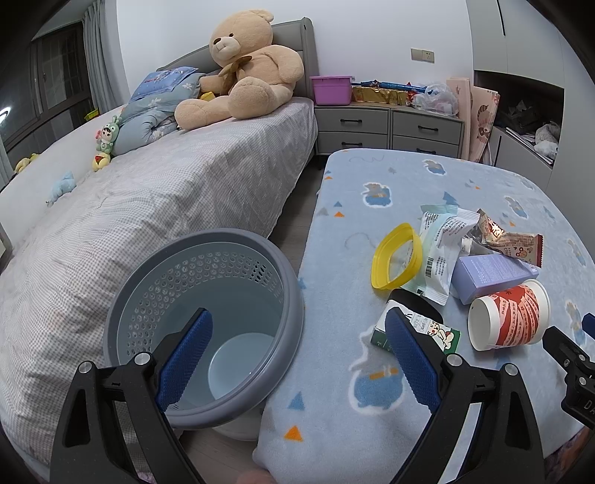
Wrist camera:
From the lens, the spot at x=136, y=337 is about 10.1 inches away.
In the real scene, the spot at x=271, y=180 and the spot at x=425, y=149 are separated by 40.2 inches, point to point.
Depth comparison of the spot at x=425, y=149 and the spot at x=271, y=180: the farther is the spot at x=425, y=149.
